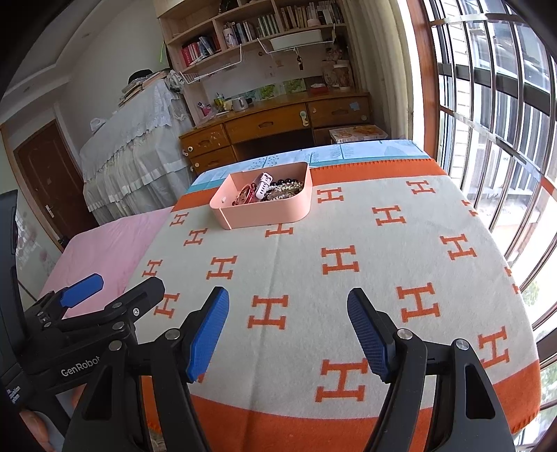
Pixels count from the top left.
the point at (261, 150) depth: 53.9 in
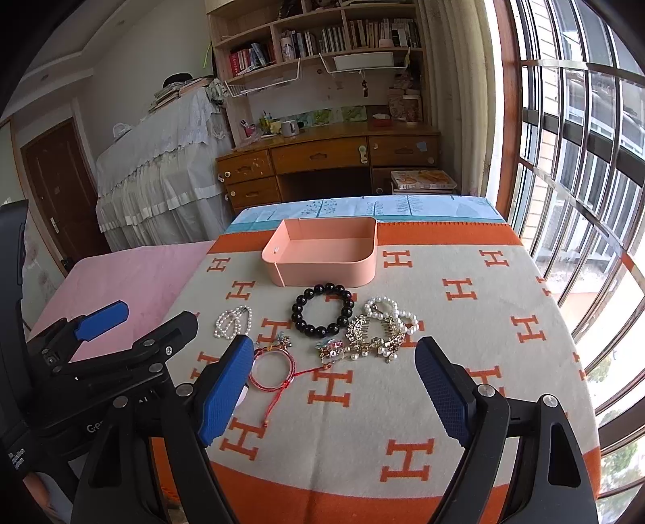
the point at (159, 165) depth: 46.0 in
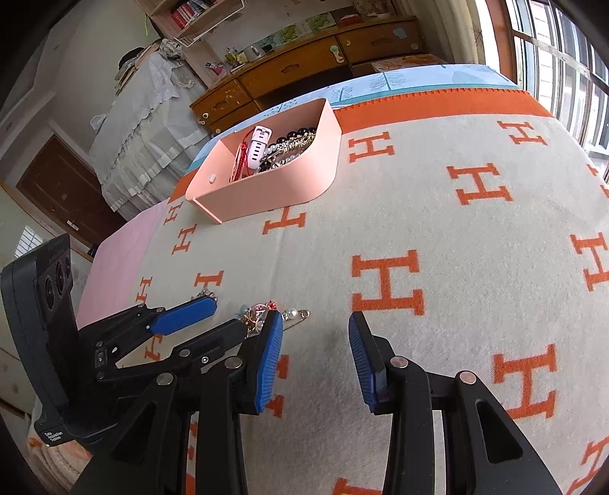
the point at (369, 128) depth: 9.0 in
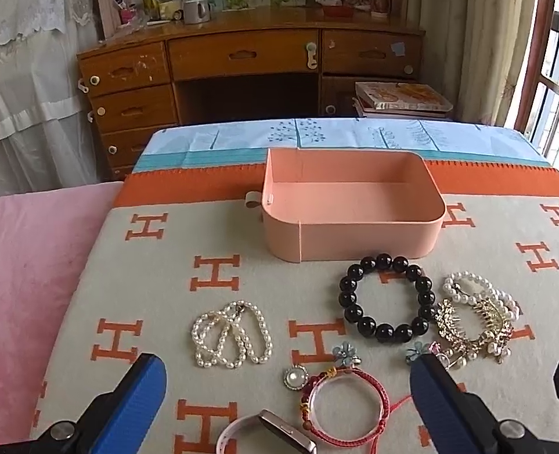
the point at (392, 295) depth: 11.8 in
